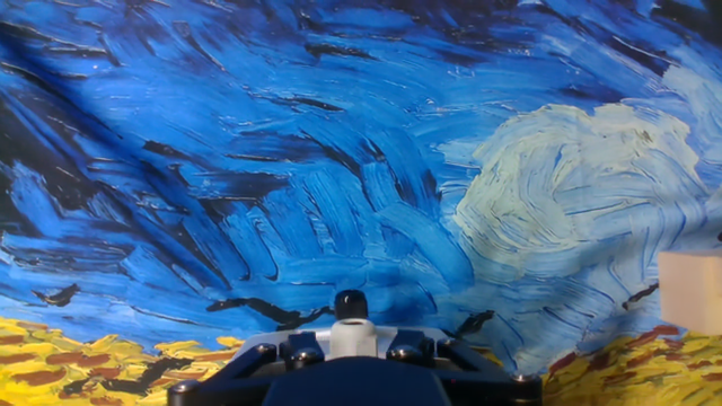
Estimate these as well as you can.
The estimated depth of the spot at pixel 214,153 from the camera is 17.1 in.
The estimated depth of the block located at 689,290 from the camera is 16.2 in.
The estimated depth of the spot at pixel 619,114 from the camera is 17.8 in.
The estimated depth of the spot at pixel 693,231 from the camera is 17.7 in.
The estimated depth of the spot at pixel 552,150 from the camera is 17.6 in.
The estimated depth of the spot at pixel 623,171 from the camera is 17.7 in.
